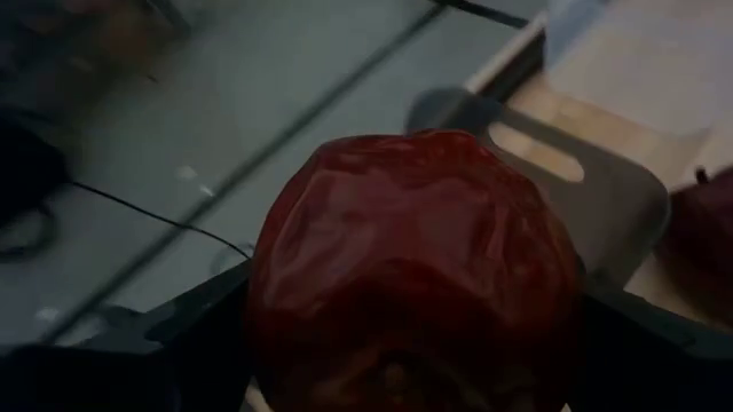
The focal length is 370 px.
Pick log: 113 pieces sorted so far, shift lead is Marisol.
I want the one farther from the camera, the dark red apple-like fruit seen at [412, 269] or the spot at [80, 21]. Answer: spot at [80, 21]
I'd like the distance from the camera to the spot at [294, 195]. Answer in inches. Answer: 3
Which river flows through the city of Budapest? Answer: The Danube
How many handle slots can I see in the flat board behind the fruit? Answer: There is one handle slot in the board.
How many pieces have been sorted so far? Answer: So far, 113 pieces have been sorted.
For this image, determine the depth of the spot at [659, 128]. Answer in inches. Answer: 10
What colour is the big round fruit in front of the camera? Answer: Dark red
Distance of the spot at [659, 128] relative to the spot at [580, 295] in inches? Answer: 10
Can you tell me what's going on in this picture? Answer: A shiny, dark red apple-like fruit is held up close to the camera in dim light, with a grey board with a handle slot on a wooden surface and a tiled floor behind it.
